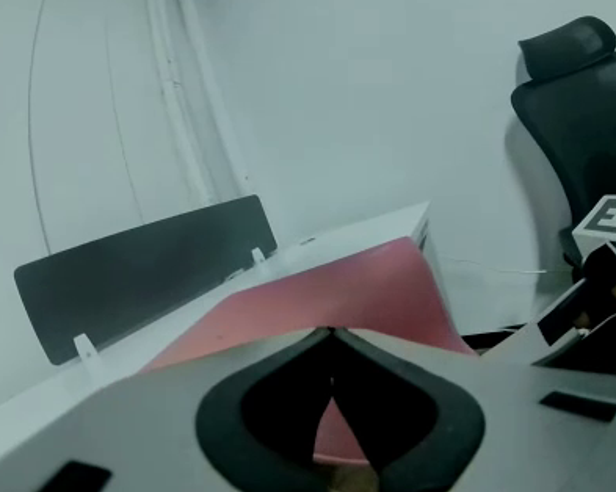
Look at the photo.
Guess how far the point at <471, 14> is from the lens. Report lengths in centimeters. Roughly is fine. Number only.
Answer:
54
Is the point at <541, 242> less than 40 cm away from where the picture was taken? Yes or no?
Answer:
no
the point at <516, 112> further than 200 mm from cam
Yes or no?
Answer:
yes
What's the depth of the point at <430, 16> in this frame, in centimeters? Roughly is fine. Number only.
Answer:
62
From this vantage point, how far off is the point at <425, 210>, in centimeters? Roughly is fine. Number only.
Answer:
74
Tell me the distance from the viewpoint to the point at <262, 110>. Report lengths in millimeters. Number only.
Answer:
1113
